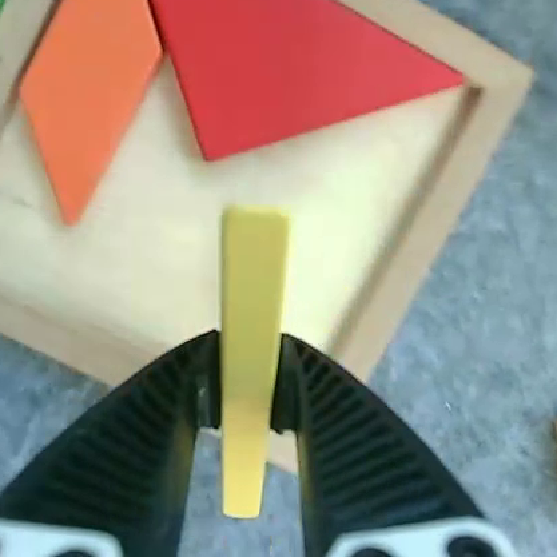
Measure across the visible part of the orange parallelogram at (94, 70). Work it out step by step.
True span ≈ 2.6 cm
Endpoints: (40, 43), (143, 94)
Apparent span = √((143 - 40)² + (94 - 43)²) = 115 px
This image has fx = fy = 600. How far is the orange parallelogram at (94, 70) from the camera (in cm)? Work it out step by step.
Distance = focal length × true span / apparent span = 600 × 2.6 / 115 = 13.6 cm
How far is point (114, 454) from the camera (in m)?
0.09
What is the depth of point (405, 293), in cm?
16.0
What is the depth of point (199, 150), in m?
0.15
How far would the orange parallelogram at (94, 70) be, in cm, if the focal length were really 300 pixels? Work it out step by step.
Distance = focal length × true span / apparent span = 300 × 2.6 / 115 = 6.8 cm
